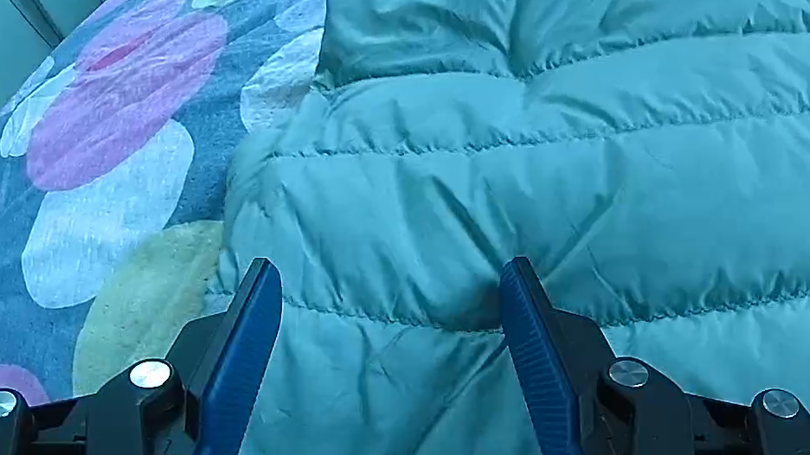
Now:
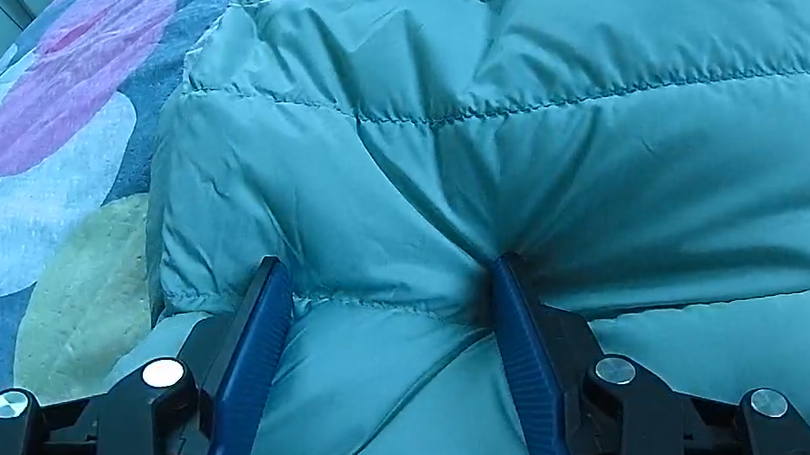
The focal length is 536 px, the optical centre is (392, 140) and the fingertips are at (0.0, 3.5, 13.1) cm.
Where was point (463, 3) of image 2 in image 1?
[503, 83]
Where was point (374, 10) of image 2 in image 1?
[429, 93]
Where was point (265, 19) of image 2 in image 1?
[338, 102]
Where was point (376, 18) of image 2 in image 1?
[431, 99]
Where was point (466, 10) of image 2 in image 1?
[506, 89]
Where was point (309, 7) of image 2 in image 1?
[375, 92]
